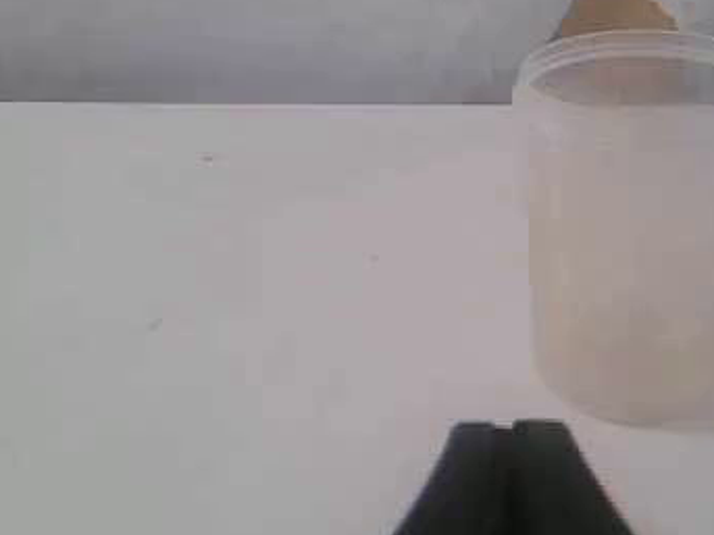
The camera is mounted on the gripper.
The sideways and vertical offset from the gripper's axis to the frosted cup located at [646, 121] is 5.1 cm right and 2.3 cm down.
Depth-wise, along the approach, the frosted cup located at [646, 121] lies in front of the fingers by 23.5 cm.
